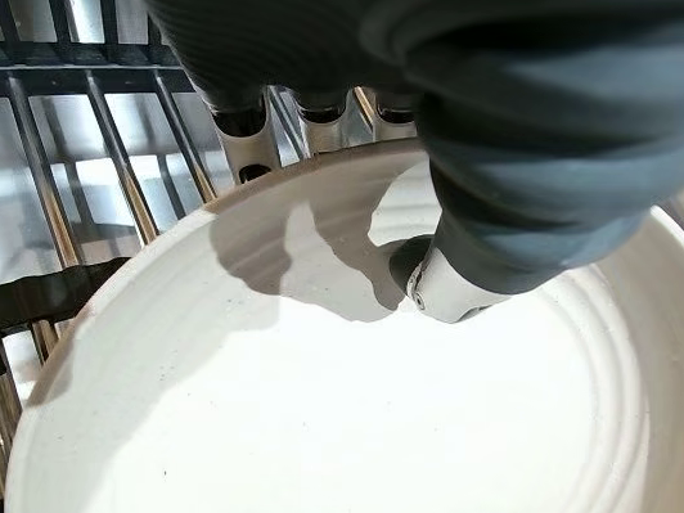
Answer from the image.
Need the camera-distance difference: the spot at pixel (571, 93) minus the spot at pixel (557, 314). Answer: About -4.0 in
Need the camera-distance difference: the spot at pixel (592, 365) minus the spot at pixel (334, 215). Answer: About 1.2 in
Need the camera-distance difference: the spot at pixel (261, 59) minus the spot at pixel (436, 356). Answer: About -2.5 in
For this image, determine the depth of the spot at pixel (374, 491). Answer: About 5.3 in
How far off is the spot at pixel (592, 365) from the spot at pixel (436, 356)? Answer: About 2.5 in
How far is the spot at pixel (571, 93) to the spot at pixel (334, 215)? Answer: About 3.1 in
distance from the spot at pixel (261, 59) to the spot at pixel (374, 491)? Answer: About 5.3 in
